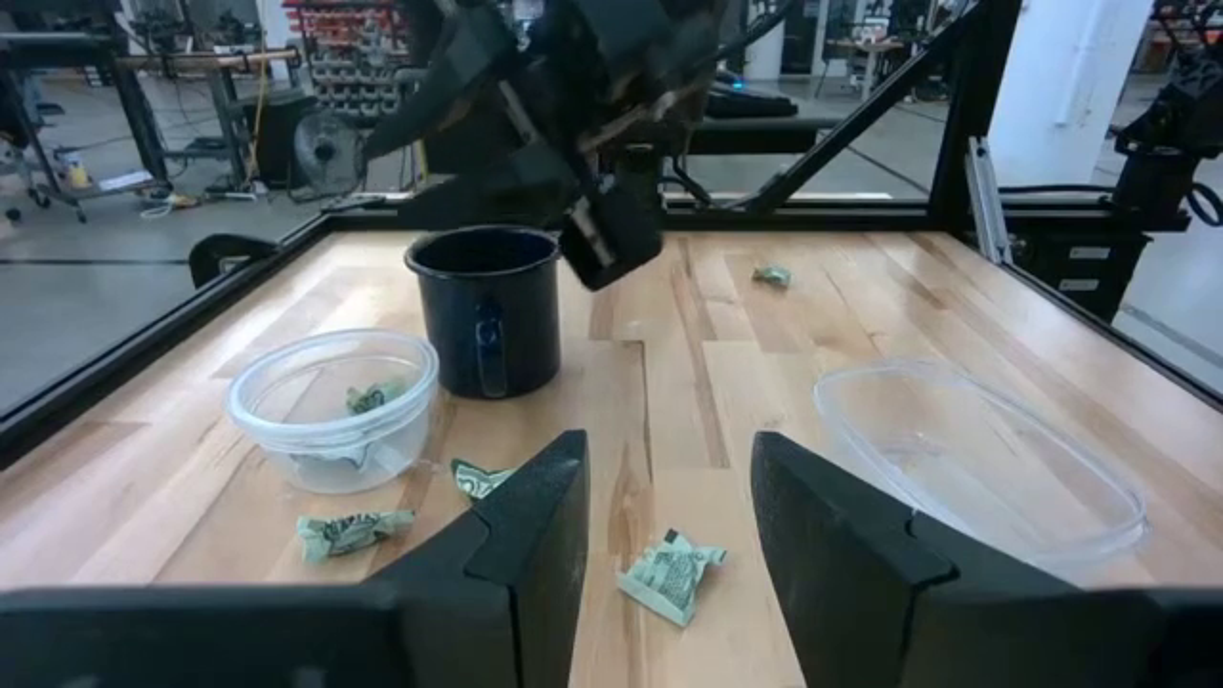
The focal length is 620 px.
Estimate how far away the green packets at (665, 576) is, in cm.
29.4
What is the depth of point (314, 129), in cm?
327.4
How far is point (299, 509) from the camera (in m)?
0.33
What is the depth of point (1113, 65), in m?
2.40
